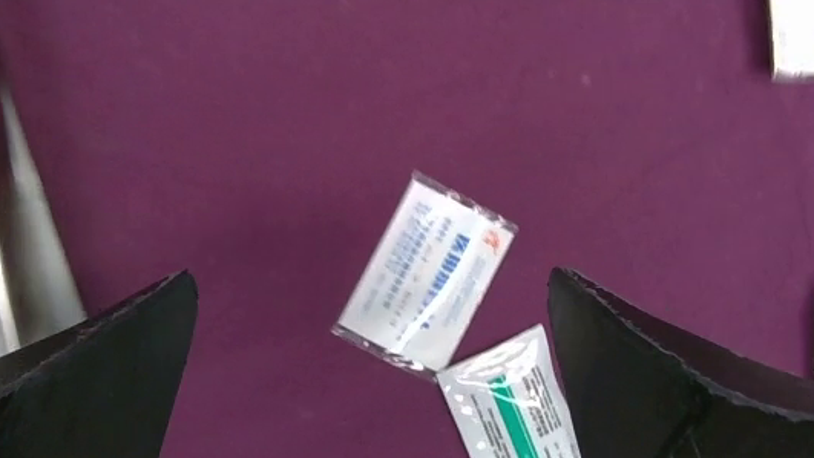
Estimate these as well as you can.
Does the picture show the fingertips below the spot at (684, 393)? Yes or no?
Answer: No.
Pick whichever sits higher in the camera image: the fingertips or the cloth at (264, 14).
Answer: The cloth at (264, 14).
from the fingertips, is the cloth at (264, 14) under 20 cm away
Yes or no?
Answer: Yes.
